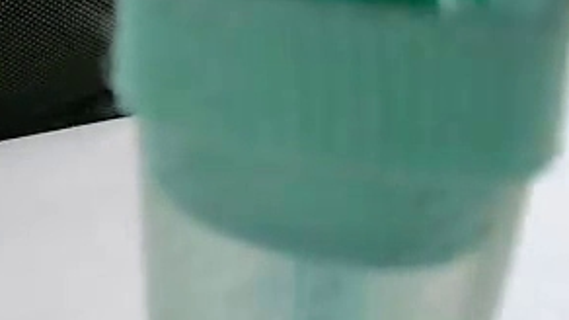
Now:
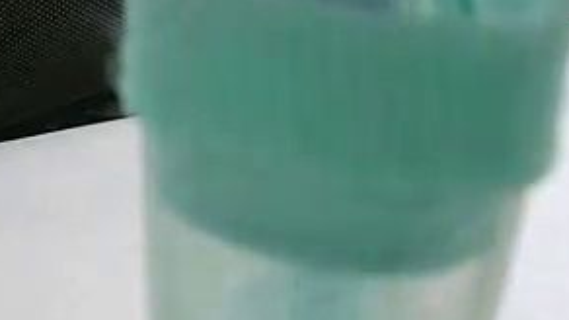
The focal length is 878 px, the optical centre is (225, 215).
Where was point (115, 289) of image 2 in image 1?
[117, 286]
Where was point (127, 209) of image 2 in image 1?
[129, 206]
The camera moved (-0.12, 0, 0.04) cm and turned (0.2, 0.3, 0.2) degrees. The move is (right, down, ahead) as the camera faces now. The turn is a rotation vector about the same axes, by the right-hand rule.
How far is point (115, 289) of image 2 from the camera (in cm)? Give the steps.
In image 1: (117, 286)
Lens distortion: small
Without the rotation = (117, 286) rotated by (-0.2, -0.3, -0.2) degrees = (113, 290)
Disparity in x = 113 − 115 = -2 px, too small to triangulate
Estimated depth ≈ 37.5 cm
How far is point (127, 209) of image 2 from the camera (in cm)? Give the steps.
In image 1: (129, 206)
Lens distortion: small
Without the rotation = (129, 206) rotated by (-0.2, -0.3, -0.2) degrees = (124, 209)
Disparity in x = 124 − 127 = -3 px, too small to triangulate
Estimated depth ≈ 42.6 cm
